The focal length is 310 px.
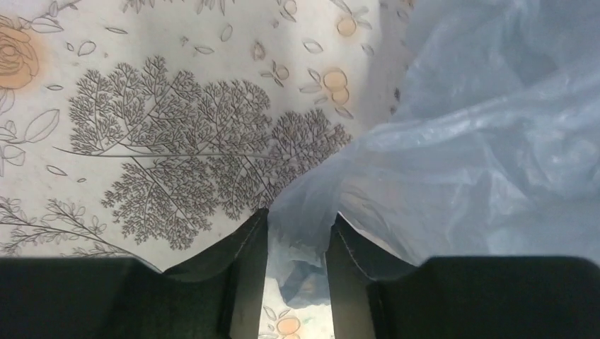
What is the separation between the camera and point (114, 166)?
140 millimetres

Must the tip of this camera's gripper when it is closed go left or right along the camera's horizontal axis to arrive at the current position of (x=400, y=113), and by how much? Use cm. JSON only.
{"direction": "right", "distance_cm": 5.0}

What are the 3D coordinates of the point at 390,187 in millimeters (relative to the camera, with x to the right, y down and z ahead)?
(44, 7, 151)

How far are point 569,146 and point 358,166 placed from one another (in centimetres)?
11.1

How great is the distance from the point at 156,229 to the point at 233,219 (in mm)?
38

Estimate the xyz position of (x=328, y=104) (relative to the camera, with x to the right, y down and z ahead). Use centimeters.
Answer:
(1.3, -3.2, 14.4)

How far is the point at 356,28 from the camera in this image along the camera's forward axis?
13.8 cm

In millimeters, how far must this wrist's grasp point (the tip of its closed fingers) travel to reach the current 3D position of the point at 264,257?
28

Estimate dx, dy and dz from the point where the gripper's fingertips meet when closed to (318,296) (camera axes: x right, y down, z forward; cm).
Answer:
(1.1, 4.8, 1.5)

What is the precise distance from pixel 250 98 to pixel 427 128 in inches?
3.36

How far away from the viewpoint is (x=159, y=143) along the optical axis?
14.0 cm

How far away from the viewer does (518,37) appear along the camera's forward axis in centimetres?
14.1

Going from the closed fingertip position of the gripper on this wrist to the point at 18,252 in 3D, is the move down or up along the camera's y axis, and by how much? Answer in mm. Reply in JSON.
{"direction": "down", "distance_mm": 20}

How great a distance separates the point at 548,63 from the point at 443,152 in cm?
6.5

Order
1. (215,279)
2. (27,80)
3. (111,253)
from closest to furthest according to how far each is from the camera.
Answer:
1. (215,279)
2. (27,80)
3. (111,253)

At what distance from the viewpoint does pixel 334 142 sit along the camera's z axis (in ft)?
0.486

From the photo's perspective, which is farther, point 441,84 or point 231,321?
point 441,84

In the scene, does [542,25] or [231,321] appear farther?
[542,25]

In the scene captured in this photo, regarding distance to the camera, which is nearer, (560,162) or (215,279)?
(215,279)

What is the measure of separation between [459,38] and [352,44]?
0.051 meters

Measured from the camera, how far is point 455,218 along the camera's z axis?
0.157 metres

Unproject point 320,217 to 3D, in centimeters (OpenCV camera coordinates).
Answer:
(0.8, 2.0, 13.7)

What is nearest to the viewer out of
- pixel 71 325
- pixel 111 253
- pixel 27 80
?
pixel 71 325

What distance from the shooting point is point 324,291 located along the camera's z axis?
0.160 metres

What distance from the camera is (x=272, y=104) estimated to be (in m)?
0.141

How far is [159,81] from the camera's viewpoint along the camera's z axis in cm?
13.4

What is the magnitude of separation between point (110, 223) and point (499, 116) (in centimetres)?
19.7
